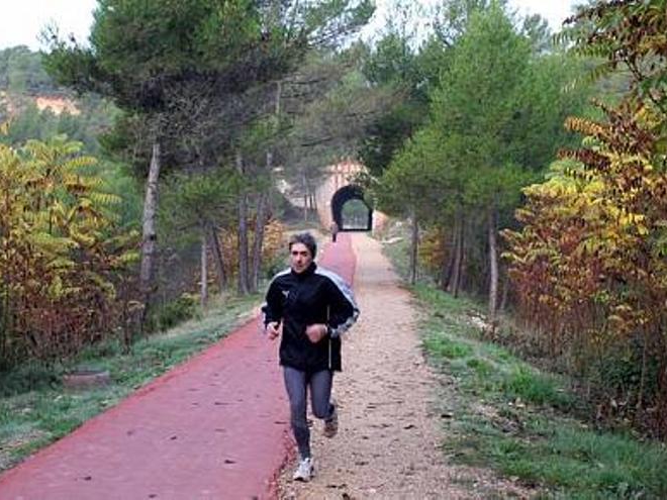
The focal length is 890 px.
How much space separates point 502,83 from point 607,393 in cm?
1424

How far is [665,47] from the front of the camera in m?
6.72

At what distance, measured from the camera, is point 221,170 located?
67.9 ft

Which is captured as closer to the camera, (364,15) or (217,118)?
(217,118)

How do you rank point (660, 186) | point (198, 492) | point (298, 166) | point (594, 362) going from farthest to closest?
1. point (298, 166)
2. point (594, 362)
3. point (660, 186)
4. point (198, 492)

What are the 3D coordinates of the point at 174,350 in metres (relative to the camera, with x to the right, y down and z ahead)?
(-2.78, 1.75, 15.56)

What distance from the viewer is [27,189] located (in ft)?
50.7

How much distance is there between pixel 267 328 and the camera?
20.8ft

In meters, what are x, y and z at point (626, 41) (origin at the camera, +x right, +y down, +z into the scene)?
(2.30, -1.63, 6.94)

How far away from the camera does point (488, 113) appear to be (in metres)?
23.5

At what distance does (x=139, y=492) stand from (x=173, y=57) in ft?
41.7

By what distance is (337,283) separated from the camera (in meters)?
6.24

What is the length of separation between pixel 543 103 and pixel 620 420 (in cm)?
1520

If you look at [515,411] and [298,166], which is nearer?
[515,411]

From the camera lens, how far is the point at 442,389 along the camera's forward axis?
36.0 feet

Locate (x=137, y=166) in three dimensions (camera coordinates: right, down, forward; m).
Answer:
(-4.45, -1.91, 20.27)

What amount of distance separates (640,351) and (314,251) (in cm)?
596

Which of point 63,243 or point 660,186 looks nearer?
point 660,186

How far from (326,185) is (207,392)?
2497 inches

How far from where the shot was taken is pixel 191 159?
2056 cm

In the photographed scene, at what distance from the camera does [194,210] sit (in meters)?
20.3

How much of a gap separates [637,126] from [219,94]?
39.0ft

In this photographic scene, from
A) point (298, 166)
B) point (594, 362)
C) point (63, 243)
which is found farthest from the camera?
point (298, 166)
